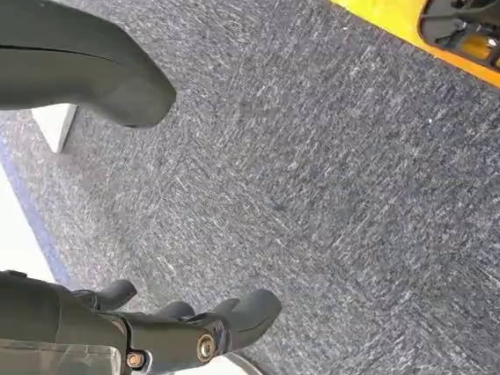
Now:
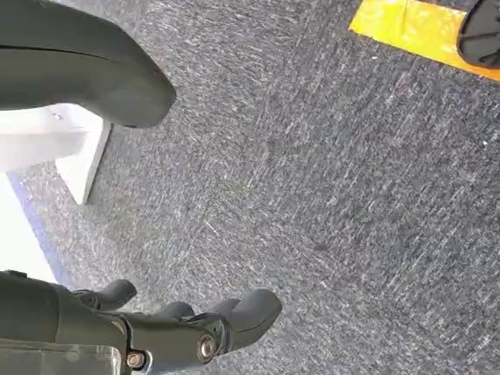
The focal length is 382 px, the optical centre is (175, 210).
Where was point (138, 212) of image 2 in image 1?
[112, 164]
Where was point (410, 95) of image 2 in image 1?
[372, 69]
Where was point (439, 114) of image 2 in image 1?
[395, 90]
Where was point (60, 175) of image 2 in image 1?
[35, 121]
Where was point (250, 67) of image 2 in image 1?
[229, 26]
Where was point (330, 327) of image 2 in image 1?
[281, 280]
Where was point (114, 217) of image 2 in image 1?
[88, 168]
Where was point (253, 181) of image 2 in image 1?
[223, 141]
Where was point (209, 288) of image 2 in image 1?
[176, 240]
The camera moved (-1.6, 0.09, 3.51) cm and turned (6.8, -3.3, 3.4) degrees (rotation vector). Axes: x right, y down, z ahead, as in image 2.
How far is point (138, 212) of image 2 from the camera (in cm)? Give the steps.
Same point in image 1: (112, 164)
Lens distortion: small
Corrected for the turn = (112, 164) rotated by (-6.8, 3.3, -3.4) degrees = (134, 213)
Parallax in x = 134 − 138 = -4 px, too small to triangulate
Depth by eye ≈ 106.3 cm
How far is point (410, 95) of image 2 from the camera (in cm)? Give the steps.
Same point in image 1: (372, 69)
Lens distortion: small
Corrected for the turn = (372, 69) rotated by (-6.8, 3.3, -3.4) degrees = (385, 103)
Parallax in x = 385 − 410 = -25 px
Pixels from centre = 385 − 175 = 210 px
Depth = (focal length × move right − pixels from centre × move ahead) / parallax = (382 × (-1.6) − 210 × 3.51) / (-25) = (-611.2 − 737.1) / (-25) = -1348.3 / (-25) = 53.9 cm
